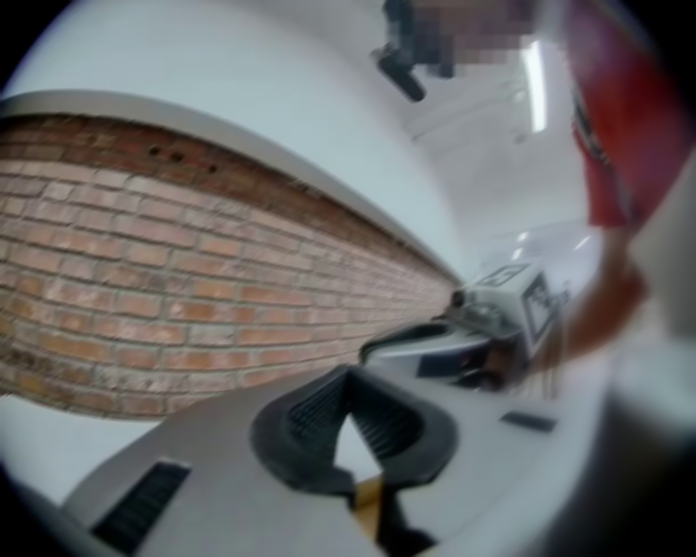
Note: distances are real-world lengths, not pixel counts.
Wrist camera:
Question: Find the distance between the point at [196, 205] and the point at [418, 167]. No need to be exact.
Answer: ~183 cm

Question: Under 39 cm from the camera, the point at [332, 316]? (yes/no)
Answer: no

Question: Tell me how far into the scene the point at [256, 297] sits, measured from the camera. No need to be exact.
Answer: ~46 cm

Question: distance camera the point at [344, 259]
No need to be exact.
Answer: ~74 cm

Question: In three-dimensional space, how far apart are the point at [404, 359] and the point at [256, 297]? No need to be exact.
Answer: ~45 cm

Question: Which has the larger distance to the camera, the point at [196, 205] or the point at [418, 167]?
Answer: the point at [418, 167]

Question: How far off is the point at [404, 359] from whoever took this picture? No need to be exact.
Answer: ~12 cm

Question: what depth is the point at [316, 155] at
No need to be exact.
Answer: ~51 cm

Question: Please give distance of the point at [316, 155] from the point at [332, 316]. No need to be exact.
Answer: ~58 cm

